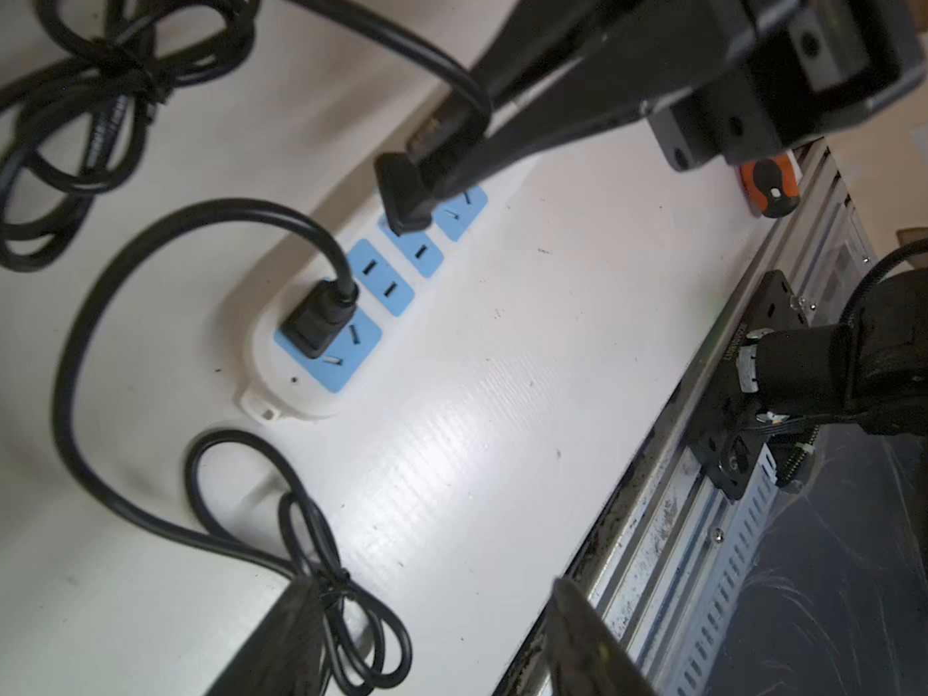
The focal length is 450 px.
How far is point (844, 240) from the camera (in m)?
0.490
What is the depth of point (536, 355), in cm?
26.8
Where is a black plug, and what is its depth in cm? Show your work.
Pixel: (323, 313)
Edge pixels: (295, 346), (341, 293)
Size in the image = sqrt((341 - 295)^2 + (346 - 293)^2) = 70 px
Actual size ≈ 2.7 cm
Depth = focal length * actual size / size in the image = 450 * 2.7 / 70 = 17.4 cm
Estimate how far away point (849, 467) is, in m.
0.435
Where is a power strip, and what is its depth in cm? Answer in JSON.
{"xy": [300, 388], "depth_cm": 17.2}
